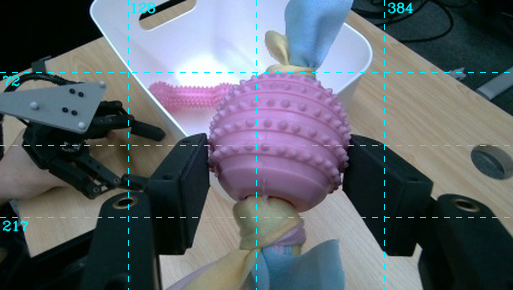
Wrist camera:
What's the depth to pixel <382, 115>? 14.6 inches
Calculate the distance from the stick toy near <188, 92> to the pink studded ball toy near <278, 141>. 11.2 inches
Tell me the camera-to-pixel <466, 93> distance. 15.2 inches
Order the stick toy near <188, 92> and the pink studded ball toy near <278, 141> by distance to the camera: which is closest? the pink studded ball toy
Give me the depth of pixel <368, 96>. 15.3 inches
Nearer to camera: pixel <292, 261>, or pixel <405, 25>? pixel <292, 261>
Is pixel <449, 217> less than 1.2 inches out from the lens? no
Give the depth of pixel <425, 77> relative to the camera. 15.8 inches
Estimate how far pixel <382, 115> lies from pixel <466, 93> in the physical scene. 5.4 inches
